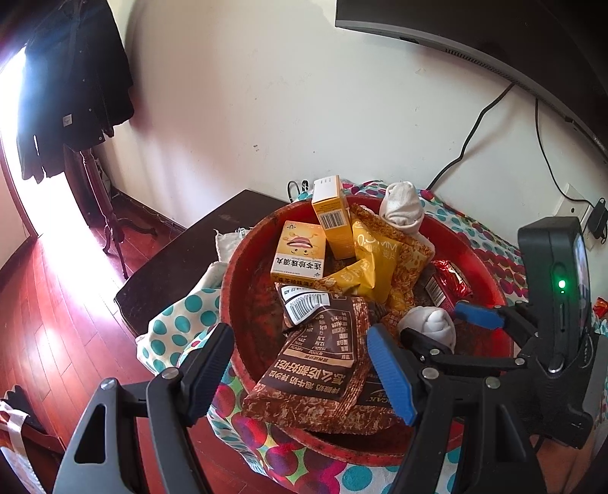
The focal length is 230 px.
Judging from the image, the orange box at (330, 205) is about 9.8 centimetres long.
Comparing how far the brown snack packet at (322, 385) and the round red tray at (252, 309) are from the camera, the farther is the round red tray.
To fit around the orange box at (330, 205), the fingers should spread 3.2 centimetres.
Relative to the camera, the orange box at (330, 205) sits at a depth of 23.1 centimetres.
